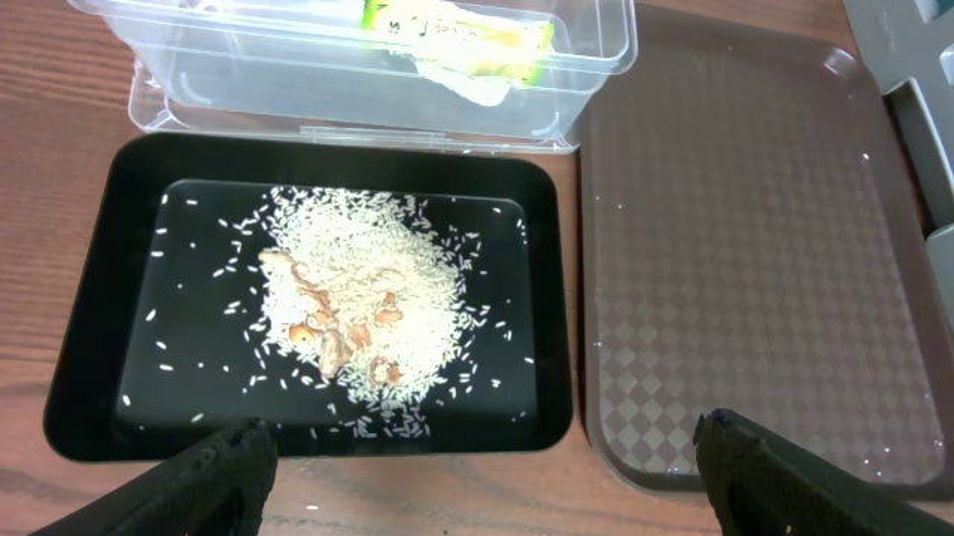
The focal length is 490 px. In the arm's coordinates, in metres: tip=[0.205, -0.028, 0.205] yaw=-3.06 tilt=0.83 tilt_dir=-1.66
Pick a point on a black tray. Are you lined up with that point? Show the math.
Black tray: pixel (219, 171)
Where the gripper would land if lowered straight down: (410, 446)
Gap right in the image ≈ -0.137 m
Gap up in the image ≈ 0.169 m
Image right, in the arm's axes = (cos(yaw), sin(yaw)) = (cos(-3.06), sin(-3.06)) = (-0.997, -0.082)
Image up, in the arm's axes = (-sin(yaw), cos(yaw)) = (0.082, -0.997)
Move = gap right × image right + gap up × image up = -0.137 × (-0.997, -0.082) + 0.169 × (0.082, -0.997) = (0.150, -0.157) m
Goal = tip + move = (0.205, -0.028) + (0.150, -0.157) = (0.355, -0.185) m
Distance to move = √(0.150² + (-0.157)²) = 0.217 m
Lined up (within 0.02 m)? 0.217 ≥ 0.02, so no
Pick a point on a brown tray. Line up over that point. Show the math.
Brown tray: pixel (763, 305)
Where the gripper would land if lowered straight down: (410, 446)
Gap right in the image ≈ 0.261 m
Gap up in the image ≈ 0.104 m
Image right, in the arm's axes = (cos(yaw), sin(yaw)) = (cos(-3.06), sin(-3.06)) = (-0.997, -0.082)
Image up, in the arm's axes = (-sin(yaw), cos(yaw)) = (0.082, -0.997)
Move = gap right × image right + gap up × image up = 0.261 × (-0.997, -0.082) + 0.104 × (0.082, -0.997) = (-0.252, -0.125) m
Goal = tip + move = (0.205, -0.028) + (-0.252, -0.125) = (-0.047, -0.153) m
Distance to move = √((-0.252)² + (-0.125)²) = 0.281 m
Lined up to begin with (within 0.02 m)? 0.281 ≥ 0.02, so no
